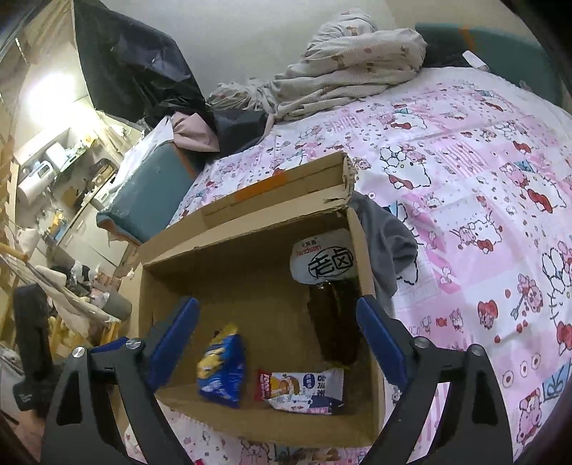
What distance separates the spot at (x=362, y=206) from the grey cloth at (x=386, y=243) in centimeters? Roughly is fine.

6

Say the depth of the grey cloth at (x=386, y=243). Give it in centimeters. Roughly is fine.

24

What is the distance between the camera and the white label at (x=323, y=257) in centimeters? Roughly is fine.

19

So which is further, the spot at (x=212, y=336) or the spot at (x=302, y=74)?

spot at (x=302, y=74)

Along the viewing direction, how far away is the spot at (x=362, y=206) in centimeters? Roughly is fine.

26

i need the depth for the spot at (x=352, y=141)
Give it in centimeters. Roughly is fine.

46

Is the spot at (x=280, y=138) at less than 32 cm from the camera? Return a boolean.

False

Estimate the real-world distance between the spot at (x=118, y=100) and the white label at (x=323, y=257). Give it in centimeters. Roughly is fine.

145

